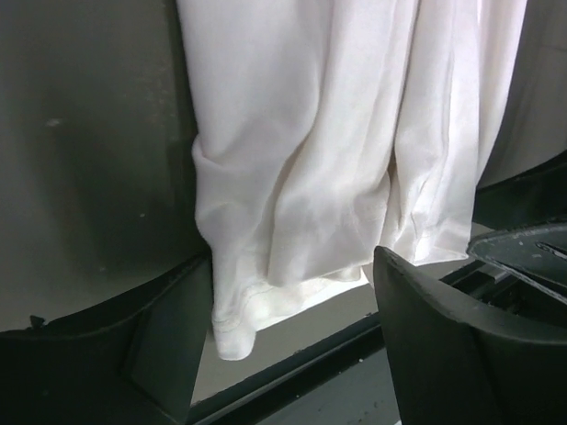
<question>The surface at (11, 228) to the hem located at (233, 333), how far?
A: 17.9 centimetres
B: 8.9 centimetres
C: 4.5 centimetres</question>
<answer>B</answer>
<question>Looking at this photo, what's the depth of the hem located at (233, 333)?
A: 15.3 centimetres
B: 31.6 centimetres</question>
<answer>A</answer>
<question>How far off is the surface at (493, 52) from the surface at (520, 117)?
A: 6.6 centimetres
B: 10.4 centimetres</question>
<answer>B</answer>
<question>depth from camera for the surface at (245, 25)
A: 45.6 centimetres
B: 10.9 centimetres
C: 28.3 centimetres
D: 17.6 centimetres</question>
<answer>B</answer>
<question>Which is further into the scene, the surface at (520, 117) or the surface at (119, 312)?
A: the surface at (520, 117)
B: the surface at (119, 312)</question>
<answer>A</answer>
